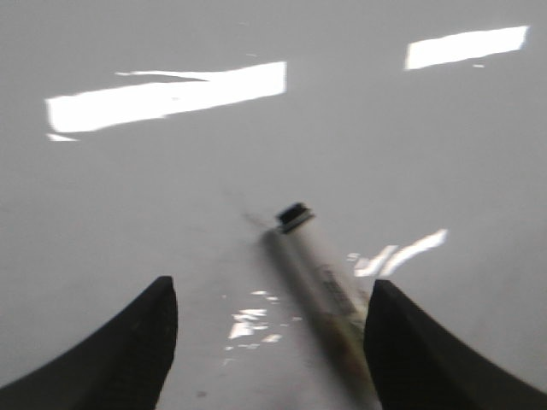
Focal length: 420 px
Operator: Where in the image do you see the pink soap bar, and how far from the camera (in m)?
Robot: pink soap bar not found
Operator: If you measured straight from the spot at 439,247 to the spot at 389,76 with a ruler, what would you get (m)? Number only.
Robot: 0.097
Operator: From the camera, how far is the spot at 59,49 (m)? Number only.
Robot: 0.175
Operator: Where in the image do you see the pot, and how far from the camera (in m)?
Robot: not in frame
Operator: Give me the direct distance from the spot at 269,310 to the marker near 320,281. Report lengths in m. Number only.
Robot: 0.027
